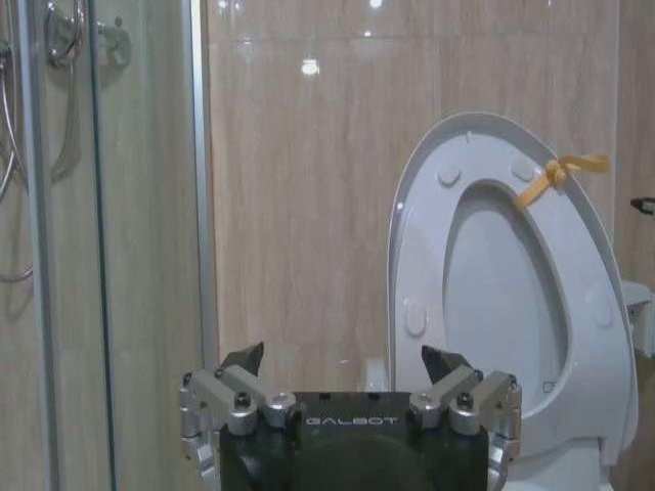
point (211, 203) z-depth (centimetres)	84.3
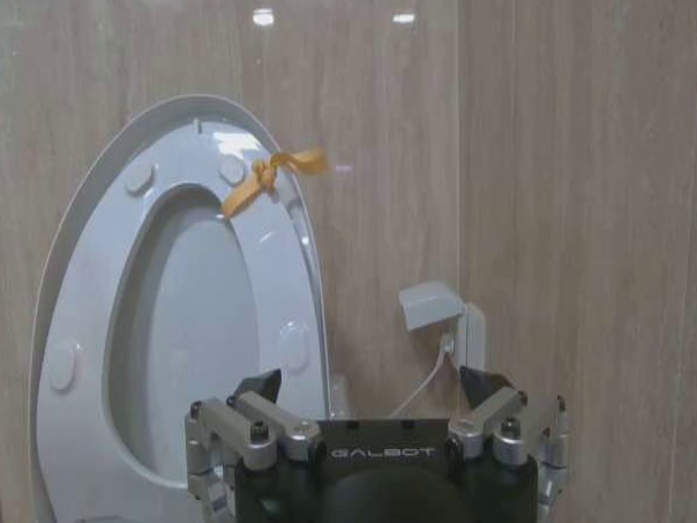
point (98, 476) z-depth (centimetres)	47.2
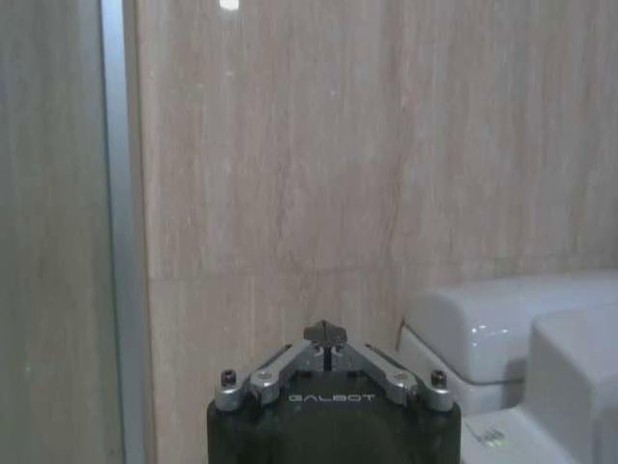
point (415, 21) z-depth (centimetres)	46.9
